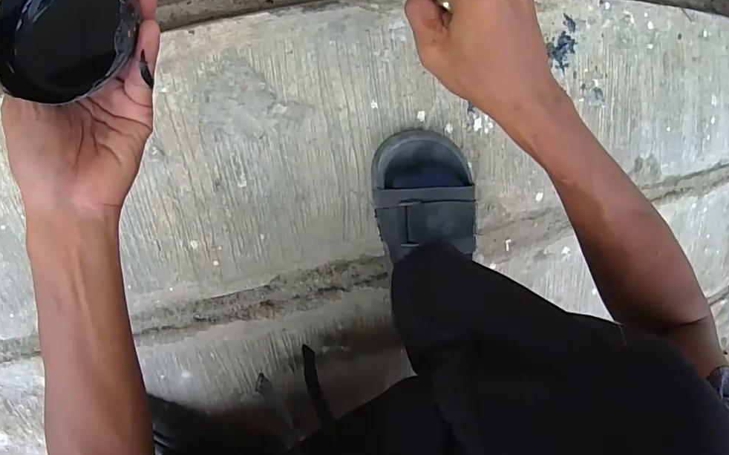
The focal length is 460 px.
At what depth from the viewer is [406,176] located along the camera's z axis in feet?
1.542

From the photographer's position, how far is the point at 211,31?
0.393 metres

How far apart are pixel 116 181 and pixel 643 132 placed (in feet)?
2.222

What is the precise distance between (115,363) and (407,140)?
337 millimetres

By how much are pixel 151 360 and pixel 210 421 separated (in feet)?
0.370

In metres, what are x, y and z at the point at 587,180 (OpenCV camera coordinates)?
(0.146, -0.031, 0.272)

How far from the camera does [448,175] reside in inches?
18.80

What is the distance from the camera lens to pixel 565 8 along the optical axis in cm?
48.5

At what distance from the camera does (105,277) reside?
225mm

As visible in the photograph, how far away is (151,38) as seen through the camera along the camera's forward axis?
199 millimetres

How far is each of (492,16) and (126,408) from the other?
32.1 cm

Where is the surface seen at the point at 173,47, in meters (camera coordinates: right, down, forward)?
(-0.178, -0.175, 0.386)

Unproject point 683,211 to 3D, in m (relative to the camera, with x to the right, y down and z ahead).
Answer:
(0.577, -0.035, 0.678)

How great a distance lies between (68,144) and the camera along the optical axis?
201 mm

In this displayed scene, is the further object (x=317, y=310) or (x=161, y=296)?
(x=317, y=310)

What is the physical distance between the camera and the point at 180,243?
458mm

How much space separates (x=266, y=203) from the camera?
470mm

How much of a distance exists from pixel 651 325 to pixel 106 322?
350 millimetres

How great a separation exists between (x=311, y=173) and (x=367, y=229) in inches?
3.64
